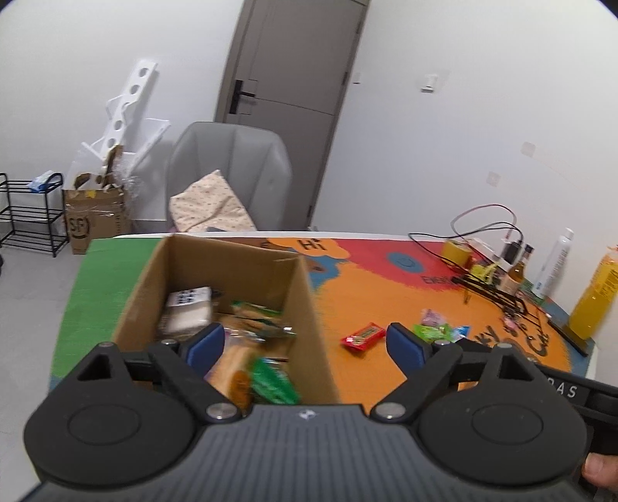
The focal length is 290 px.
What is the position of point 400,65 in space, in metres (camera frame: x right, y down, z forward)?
(0.541, -1.115, 1.328)

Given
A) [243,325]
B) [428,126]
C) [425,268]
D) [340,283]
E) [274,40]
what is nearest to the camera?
[243,325]

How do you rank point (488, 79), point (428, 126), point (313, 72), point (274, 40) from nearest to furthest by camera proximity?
1. point (488, 79)
2. point (428, 126)
3. point (274, 40)
4. point (313, 72)

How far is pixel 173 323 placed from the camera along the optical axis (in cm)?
26.7

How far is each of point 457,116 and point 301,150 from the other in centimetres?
118.8

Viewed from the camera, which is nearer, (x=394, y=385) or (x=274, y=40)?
(x=394, y=385)

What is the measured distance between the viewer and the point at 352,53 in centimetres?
169.5

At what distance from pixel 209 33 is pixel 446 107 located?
144.6 centimetres

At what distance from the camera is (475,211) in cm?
101.4

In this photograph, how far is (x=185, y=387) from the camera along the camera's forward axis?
0.221 feet

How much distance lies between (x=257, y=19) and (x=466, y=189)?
5.254 feet

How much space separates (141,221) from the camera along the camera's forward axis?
1731 millimetres

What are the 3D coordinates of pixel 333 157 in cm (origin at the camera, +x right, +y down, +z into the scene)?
(19.6, -73.9, 201.3)

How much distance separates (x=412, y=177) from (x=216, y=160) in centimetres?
92.7

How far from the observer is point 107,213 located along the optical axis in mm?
1339

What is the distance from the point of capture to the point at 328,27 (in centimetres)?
152.7

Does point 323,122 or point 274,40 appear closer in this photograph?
point 274,40

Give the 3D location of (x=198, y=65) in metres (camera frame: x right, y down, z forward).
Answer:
(-0.667, -1.195, 1.399)

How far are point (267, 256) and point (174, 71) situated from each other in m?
1.728

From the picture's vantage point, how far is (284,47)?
1524 millimetres

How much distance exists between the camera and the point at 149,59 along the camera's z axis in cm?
124.4

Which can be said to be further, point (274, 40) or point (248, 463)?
point (274, 40)

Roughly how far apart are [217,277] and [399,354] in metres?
0.242
